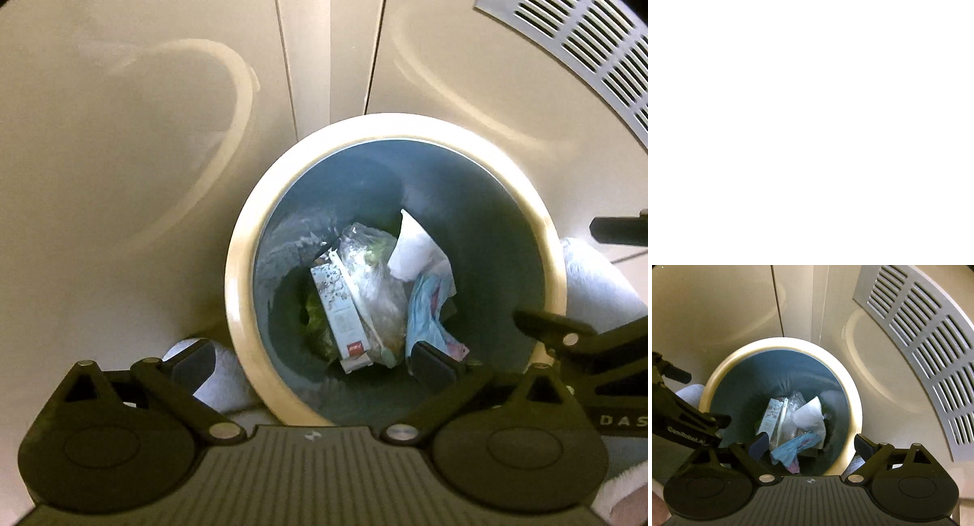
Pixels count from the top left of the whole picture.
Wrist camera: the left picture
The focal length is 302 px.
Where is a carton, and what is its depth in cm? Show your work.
Position in the image: (340, 315)
Edges: (324, 254), (361, 367)
Size in the image = √((361 - 324)² + (367 - 254)²) = 119 px
Actual size ≈ 14.1 cm
Depth = focal length · actual size / size in the image = 302 · 14.1 / 119 = 35.8 cm
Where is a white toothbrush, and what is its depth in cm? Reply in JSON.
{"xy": [357, 295], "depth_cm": 33.9}
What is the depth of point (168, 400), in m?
0.07
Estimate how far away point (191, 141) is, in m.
0.16
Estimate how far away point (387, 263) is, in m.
0.33
